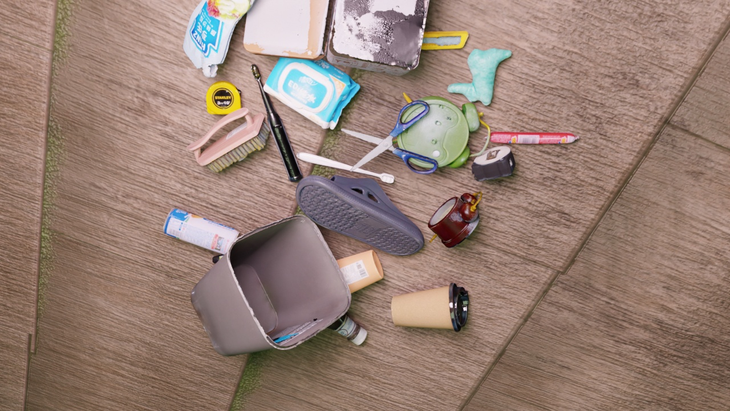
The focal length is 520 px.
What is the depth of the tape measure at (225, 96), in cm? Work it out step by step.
Opposite edges: (205, 98), (241, 98)
True span across the view ≈ 6.0 cm
Span in the image = 241 − 205 = 36 px
Depth = focal length × true span / span in the image = 520 × 6.0 / 36 = 86.7 cm
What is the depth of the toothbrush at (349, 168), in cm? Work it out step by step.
Opposite edges: (295, 154), (394, 180)
True span across the view ≈ 18.2 cm
Span in the image = √((394 − 295)² + (180 − 154)²) = 102 px
Depth = focal length × true span / span in the image = 520 × 18.2 / 102 = 92.8 cm
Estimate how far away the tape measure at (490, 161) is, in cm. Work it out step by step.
Opposite edges: (471, 168), (514, 159)
True span across the view ≈ 7.4 cm
Span in the image = √((514 − 471)² + (168 − 159)²) = 44 px
Depth = focal length × true span / span in the image = 520 × 7.4 / 44 = 87.5 cm
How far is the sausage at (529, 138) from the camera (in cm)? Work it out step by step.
Opposite edges: (490, 138), (578, 138)
True span across the view ≈ 14.9 cm
Span in the image = 578 − 490 = 88 px
Depth = focal length × true span / span in the image = 520 × 14.9 / 88 = 88.0 cm
